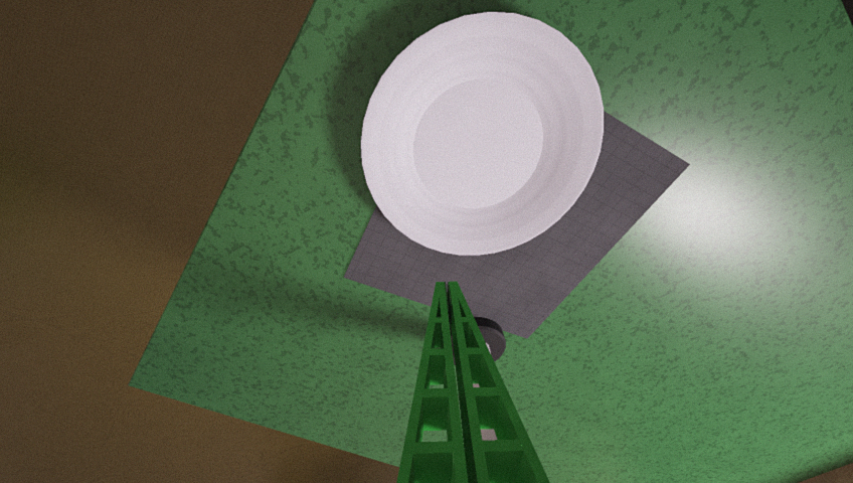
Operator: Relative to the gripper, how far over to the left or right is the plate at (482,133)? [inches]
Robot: right: 2.0 inches
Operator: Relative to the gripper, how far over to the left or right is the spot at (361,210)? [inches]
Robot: left: 2.9 inches
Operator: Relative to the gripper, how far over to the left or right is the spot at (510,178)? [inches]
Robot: right: 3.4 inches
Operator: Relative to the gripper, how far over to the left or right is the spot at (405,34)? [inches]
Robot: left: 0.8 inches
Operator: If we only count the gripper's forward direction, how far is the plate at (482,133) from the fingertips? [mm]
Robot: 222 millimetres
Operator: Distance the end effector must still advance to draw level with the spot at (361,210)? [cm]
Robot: 22.6 centimetres
